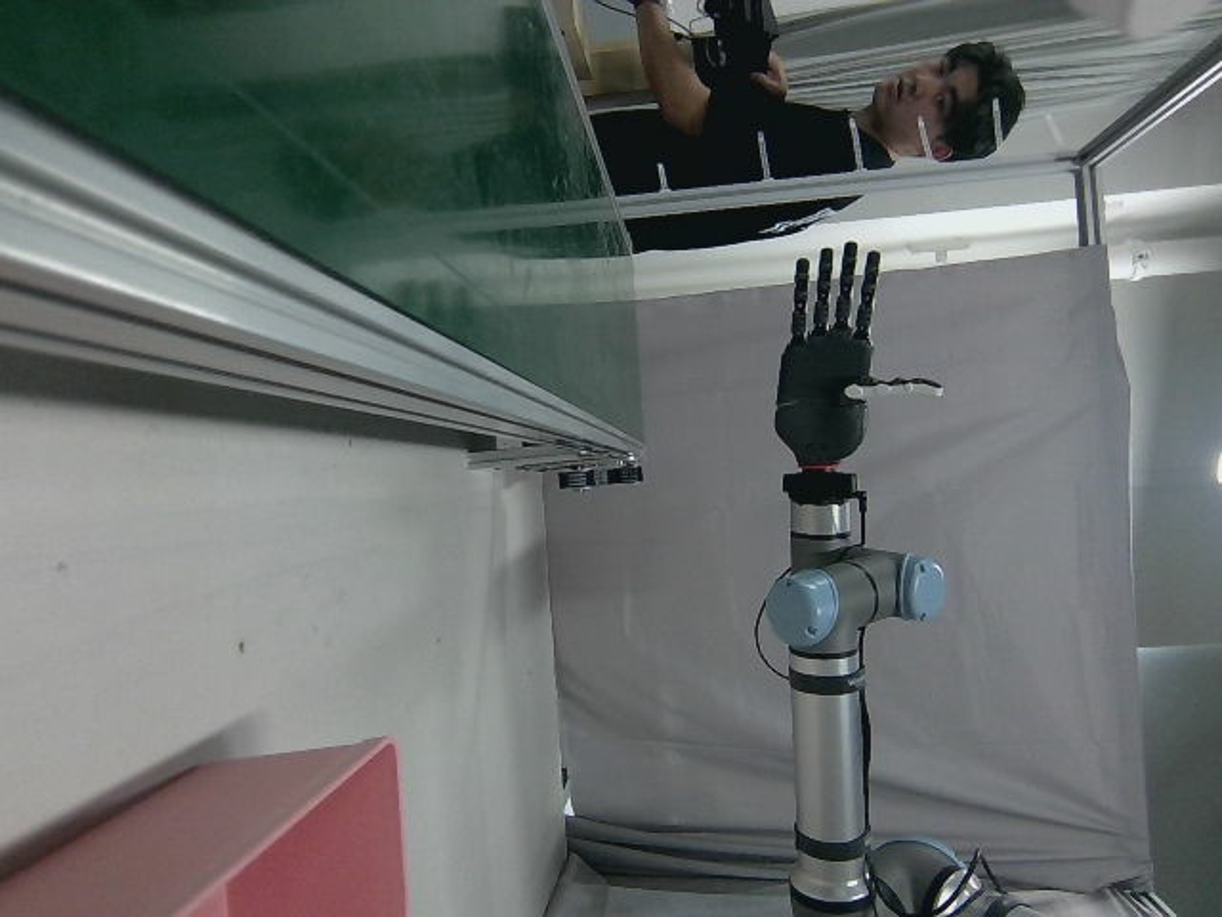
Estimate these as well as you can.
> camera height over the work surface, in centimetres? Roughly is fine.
It's 28 cm up.
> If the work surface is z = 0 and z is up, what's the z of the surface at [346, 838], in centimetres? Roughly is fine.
It's 7 cm up.
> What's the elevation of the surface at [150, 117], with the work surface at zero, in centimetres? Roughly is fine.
It's 20 cm up.
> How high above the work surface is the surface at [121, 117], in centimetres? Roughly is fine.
It's 20 cm up.
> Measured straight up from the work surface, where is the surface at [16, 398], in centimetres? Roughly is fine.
Its height is 0 cm.
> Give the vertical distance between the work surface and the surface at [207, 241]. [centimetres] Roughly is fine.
It's 20 cm up.
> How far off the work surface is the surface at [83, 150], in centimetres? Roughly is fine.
It's 20 cm up.
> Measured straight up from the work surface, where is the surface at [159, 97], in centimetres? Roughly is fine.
Its height is 20 cm.
